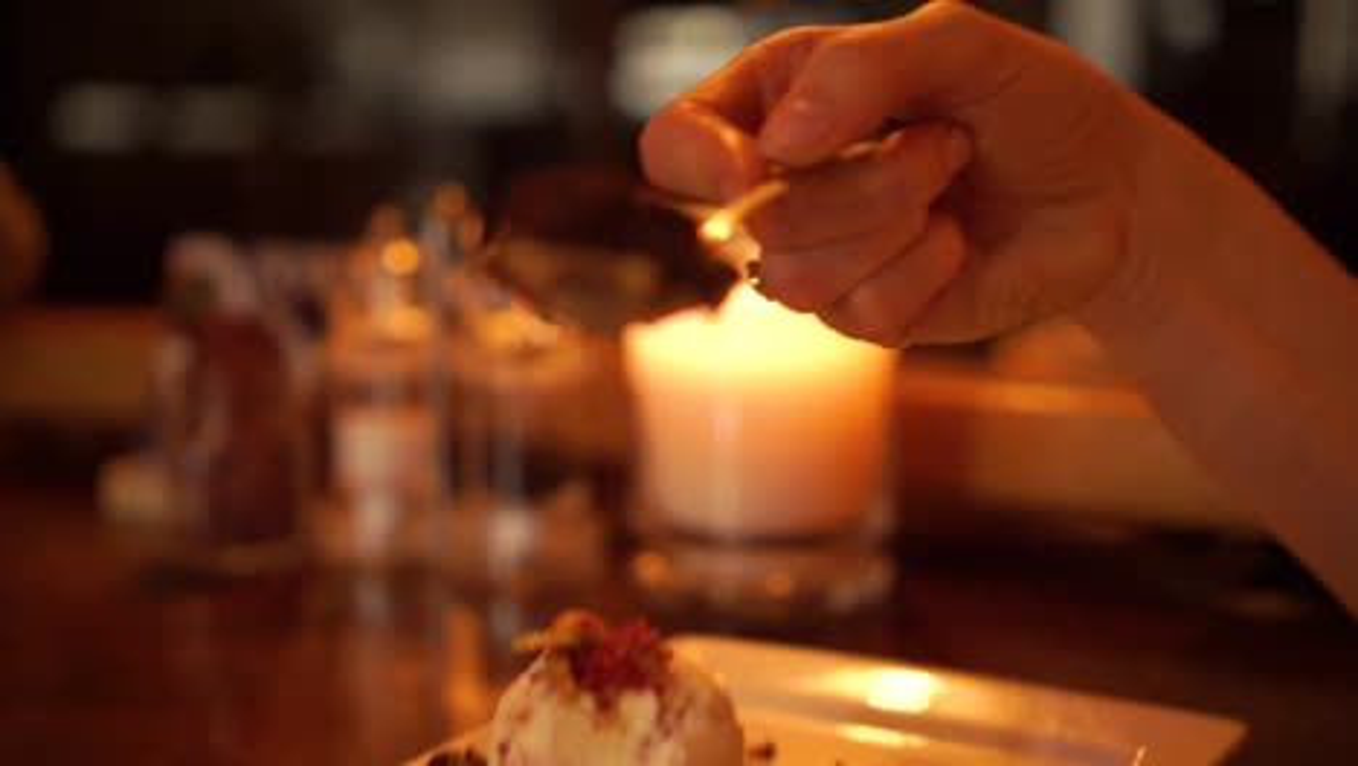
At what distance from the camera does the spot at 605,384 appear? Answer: about 96 cm
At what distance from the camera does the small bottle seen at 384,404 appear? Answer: about 89 cm
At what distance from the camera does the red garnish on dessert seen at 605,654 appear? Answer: about 63 cm
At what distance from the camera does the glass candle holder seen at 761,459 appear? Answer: about 81 cm
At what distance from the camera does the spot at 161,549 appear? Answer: about 91 cm
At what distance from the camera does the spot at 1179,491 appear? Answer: about 85 cm
